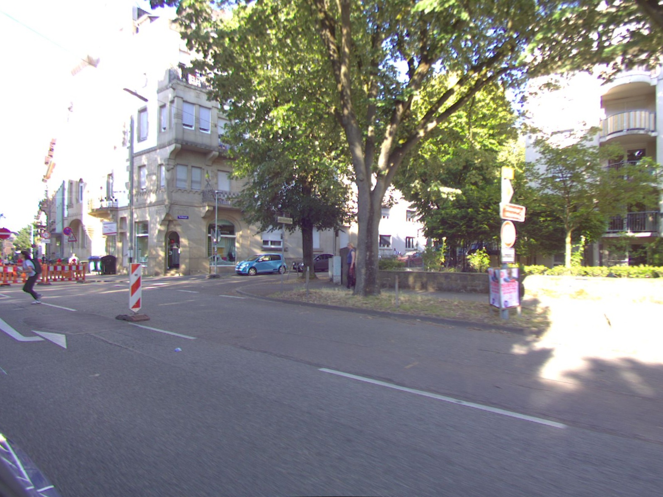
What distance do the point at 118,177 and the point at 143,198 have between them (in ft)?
13.4

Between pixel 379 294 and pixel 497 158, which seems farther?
pixel 497 158

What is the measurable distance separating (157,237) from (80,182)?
13.3m

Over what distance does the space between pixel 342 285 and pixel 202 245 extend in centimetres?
1463

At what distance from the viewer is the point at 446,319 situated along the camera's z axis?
32.1ft

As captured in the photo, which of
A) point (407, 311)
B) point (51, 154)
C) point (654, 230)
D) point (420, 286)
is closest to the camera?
point (407, 311)

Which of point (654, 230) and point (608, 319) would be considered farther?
point (654, 230)

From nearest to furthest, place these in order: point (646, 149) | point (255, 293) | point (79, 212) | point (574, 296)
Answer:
point (574, 296) → point (255, 293) → point (646, 149) → point (79, 212)

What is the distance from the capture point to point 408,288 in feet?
50.9

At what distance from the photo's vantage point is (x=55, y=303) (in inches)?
566

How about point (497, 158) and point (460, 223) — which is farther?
point (460, 223)

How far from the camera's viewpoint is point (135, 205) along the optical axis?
29983 mm

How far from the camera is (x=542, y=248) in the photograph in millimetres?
22476

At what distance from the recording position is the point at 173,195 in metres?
27.5

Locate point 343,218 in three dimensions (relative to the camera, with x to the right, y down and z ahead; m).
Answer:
(0.59, -1.42, 19.74)

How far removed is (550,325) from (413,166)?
342 inches

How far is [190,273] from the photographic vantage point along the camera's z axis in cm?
2827

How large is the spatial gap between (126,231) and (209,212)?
8.32 meters

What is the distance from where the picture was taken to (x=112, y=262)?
31.3 m

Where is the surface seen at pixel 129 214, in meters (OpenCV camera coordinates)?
(-14.69, -2.40, 30.30)

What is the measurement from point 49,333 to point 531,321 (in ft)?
33.8

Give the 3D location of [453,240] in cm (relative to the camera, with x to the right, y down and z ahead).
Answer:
(742, -47, 2505)

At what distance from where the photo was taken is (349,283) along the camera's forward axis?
17.3 meters
